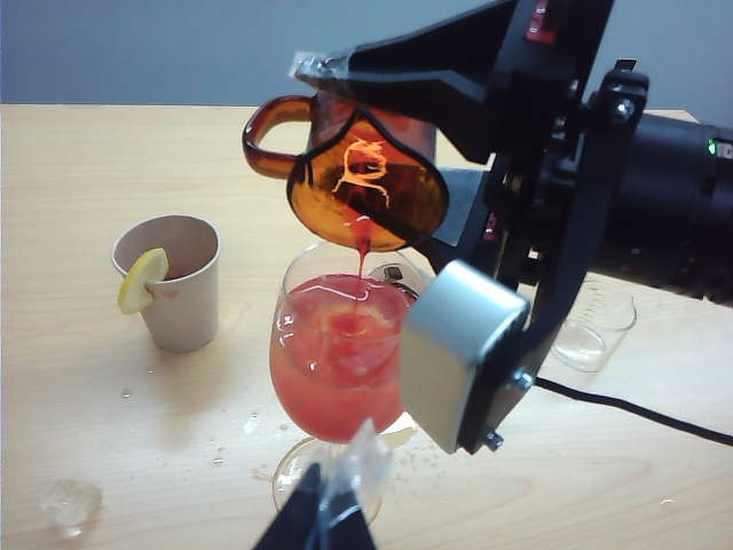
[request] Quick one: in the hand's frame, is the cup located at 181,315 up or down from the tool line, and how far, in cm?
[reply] It's 13.7 cm down in the gripper's frame.
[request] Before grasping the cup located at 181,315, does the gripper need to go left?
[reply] yep
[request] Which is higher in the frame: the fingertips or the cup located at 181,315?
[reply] In the frame, the cup located at 181,315 appears higher than the fingertips.
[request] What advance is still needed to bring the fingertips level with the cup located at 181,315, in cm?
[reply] 26.3 cm along the approach axis.
